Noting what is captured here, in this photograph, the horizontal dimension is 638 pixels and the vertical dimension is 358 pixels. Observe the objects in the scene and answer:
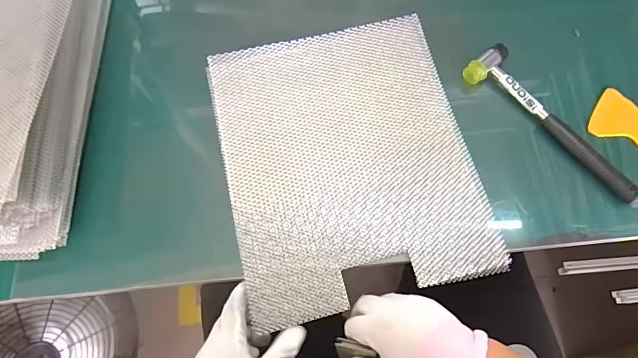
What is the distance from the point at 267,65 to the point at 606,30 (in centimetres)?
63.2

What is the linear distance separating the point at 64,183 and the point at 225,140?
17.0 centimetres

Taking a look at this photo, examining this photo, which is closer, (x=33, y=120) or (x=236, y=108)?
(x=33, y=120)

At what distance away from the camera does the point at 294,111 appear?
19.72 inches

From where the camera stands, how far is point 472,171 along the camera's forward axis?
44.5 cm

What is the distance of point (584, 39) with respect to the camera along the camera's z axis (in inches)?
29.49

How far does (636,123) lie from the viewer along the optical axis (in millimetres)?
461

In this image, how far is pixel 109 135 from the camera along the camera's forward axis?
36.96 inches

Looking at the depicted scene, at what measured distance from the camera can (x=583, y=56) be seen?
0.759m

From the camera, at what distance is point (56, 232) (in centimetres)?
44.1

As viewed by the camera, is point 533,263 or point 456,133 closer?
point 456,133

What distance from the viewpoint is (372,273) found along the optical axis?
1160 mm

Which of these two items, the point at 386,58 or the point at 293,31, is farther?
the point at 293,31

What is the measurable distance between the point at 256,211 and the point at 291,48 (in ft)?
0.696

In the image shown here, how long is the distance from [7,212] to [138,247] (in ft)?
2.071

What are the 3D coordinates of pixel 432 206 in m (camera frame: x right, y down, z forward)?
(0.132, 0.032, 0.457)

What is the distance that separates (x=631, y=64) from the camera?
65.4cm

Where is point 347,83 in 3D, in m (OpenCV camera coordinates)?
(0.037, -0.120, 0.504)

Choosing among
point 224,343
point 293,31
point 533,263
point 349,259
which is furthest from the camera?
point 533,263

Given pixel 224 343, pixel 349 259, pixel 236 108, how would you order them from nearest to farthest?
pixel 224 343
pixel 349 259
pixel 236 108

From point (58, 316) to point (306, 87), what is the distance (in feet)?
2.518

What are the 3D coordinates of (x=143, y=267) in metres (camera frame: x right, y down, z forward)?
(-0.415, 0.211, 1.004)
